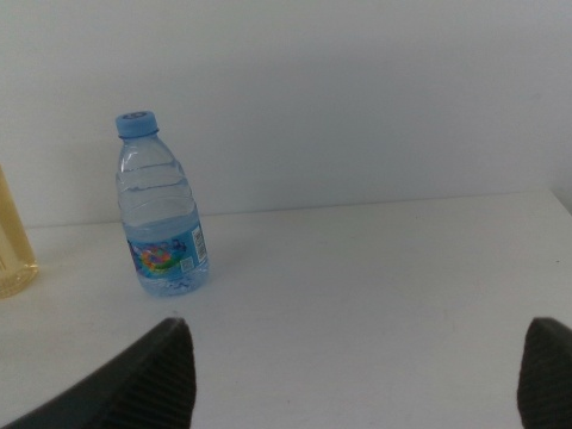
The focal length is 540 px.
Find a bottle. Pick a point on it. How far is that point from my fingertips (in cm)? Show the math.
Where the fingertips would meet: at (354, 362), depth ~ 11.9 cm
Bottle: at (157, 206), depth ~ 47.5 cm
Ahead = object depth - fingertip depth = 47.5 - 11.9 = 35.6 cm
Right of the fingertips ~ -15.1 cm
Down from the fingertips ~ -4.1 cm
Total distance = sqrt(ahead**2 + right**2 + down**2) = sqrt(35.6**2 + (-15.1)**2 + (-4.1)**2) = 38.9 cm
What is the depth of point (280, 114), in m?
0.613
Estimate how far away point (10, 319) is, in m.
0.497
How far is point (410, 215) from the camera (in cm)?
62.4
